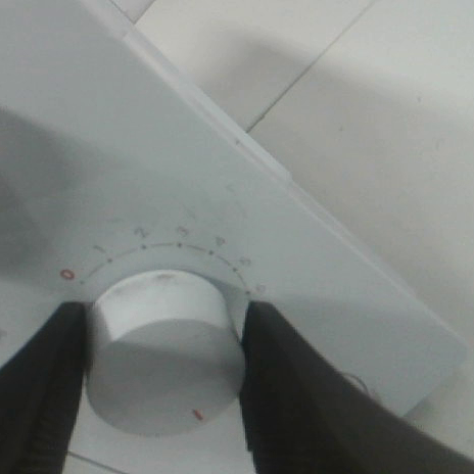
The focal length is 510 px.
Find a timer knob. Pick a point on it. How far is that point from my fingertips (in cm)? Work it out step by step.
Where the fingertips would meet: at (163, 343), depth ≈ 12.0 cm
Timer knob: at (160, 376), depth ≈ 11.0 cm
Ahead = object depth - fingertip depth = 11.0 - 12.0 = -1.0 cm
Right of the fingertips ≈ -0.1 cm
Down from the fingertips ≈ 0.4 cm
Straight-line distance = sqrt(ahead^2 + right^2 + down^2) = sqrt((-1.0)^2 + (-0.1)^2 + 0.4^2) = 1.1 cm
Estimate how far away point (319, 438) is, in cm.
7.9
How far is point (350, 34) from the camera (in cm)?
36.5
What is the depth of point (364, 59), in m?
0.33
